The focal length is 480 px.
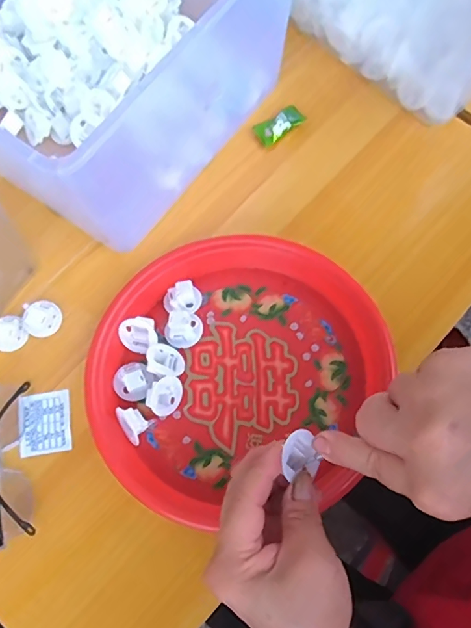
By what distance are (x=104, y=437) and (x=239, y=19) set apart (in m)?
0.425

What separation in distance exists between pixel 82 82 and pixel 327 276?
0.304m

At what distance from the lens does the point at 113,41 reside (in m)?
0.492

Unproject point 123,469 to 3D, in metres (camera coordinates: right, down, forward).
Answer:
(-0.084, 0.119, 0.346)

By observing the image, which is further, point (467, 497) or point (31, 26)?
point (31, 26)

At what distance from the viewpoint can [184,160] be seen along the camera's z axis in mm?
474

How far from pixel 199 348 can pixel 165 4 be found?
0.347m

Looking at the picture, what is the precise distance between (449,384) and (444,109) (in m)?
0.363

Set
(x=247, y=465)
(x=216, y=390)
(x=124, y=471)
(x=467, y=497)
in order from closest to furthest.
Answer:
(x=467, y=497) < (x=247, y=465) < (x=124, y=471) < (x=216, y=390)

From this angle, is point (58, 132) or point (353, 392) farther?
point (58, 132)

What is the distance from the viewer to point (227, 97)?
497 millimetres

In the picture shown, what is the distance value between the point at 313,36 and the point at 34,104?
285mm

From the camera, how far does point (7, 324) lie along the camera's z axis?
0.421m

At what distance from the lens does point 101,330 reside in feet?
1.325

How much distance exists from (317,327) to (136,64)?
1.020ft

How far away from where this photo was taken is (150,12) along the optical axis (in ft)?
1.695

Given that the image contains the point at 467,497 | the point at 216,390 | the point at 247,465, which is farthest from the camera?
the point at 216,390

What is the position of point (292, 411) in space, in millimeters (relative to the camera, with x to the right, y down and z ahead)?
(46, 82, 377)

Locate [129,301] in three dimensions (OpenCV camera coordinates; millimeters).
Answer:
(-90, -6, 416)

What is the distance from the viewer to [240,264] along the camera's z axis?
1.391 ft

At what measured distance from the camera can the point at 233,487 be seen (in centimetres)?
26.2

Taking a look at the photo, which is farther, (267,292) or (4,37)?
(4,37)

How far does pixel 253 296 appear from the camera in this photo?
422 mm
